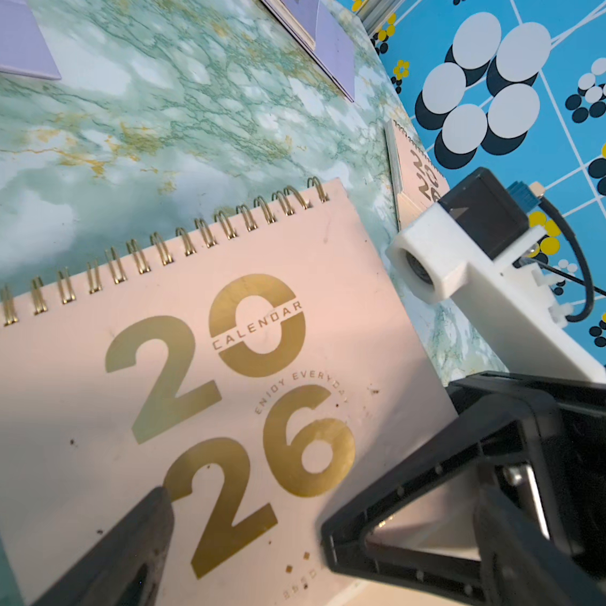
Please give the horizontal and the vertical move that line up the jaws with the central peach-beige spiral-bound calendar near 53,423. Use inches. Count right and up as positive. -> [-3.3, +0.1]
How much more forward travel do the fingers need to be level with the central peach-beige spiral-bound calendar near 53,423 in inches? -> 1.0
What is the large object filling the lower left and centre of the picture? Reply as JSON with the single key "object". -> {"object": "spiral-bound 2026 calendar"}
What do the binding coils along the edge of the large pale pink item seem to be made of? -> The coils seem to be made of gold-coloured metal wire.
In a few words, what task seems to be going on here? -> Gripping or handling a calendar
